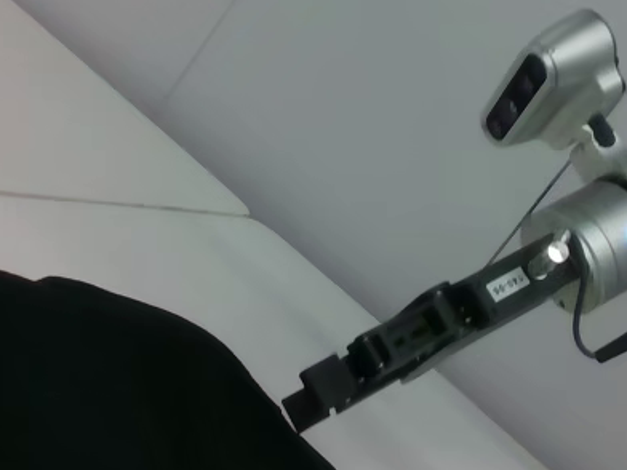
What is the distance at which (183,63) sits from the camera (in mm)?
1015

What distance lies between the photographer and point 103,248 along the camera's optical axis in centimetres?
63.9

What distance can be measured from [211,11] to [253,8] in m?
0.047

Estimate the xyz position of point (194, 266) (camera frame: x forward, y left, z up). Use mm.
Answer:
(724, 88, -23)

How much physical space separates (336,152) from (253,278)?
224 mm

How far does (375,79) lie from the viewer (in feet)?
3.104

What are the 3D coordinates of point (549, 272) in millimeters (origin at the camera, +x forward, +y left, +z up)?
(497, -120, -19)

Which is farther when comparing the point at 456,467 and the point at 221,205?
the point at 221,205

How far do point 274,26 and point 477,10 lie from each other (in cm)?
20.7

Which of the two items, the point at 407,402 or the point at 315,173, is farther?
the point at 315,173

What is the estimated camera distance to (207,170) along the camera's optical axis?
3.325ft

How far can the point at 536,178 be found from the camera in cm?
90.0

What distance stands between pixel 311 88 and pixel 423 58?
0.118 meters

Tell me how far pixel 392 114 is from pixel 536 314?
23.3cm

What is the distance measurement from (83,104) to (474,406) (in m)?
0.447

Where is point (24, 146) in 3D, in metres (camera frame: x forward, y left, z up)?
(0.711, 0.210, 0.065)

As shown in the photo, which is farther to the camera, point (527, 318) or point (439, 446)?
point (527, 318)

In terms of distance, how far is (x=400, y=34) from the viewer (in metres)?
0.934

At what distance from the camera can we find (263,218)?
99.4cm

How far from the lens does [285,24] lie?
97.4 cm

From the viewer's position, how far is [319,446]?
585 millimetres
